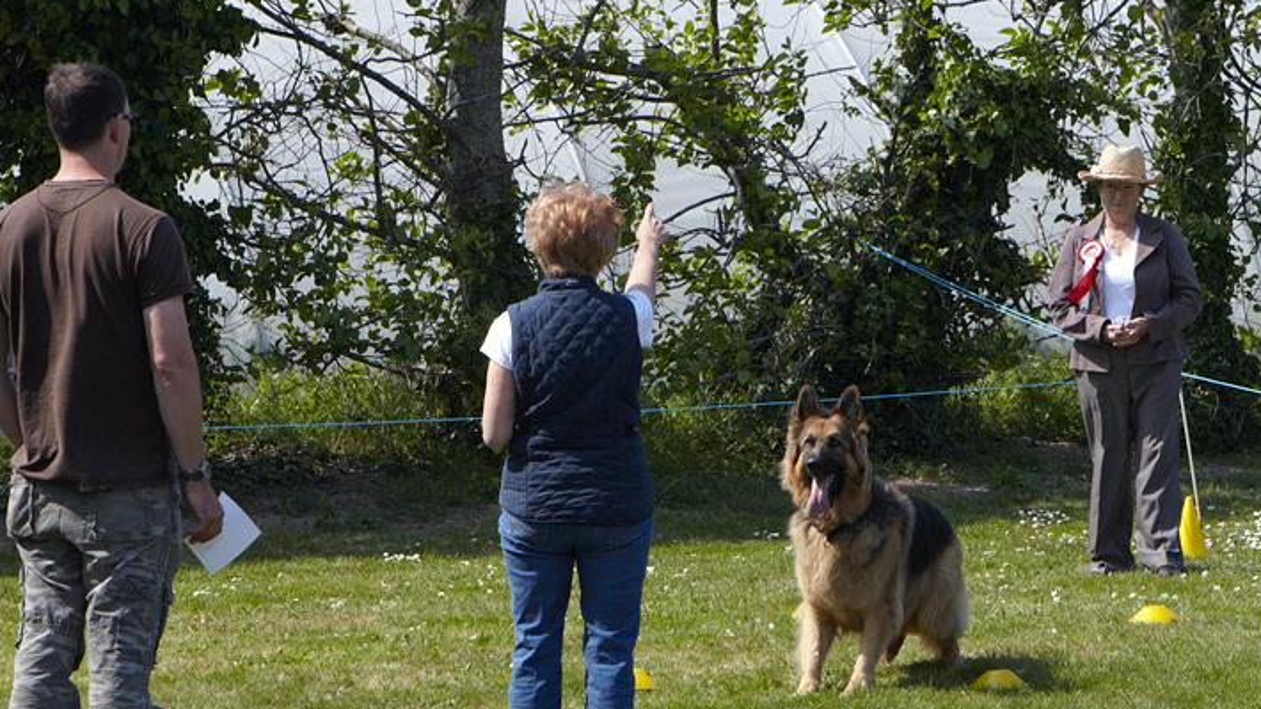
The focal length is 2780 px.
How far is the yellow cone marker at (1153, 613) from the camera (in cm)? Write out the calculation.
Edge pixels: (1132, 615), (1176, 615)
Actual span parallel to the image plane ≈ 21.8 cm
Apparent span = 1176 - 1132 = 44 px
Depth = focal length · actual span / apparent span = 2780 · 21.8 / 44 = 1377.4 cm
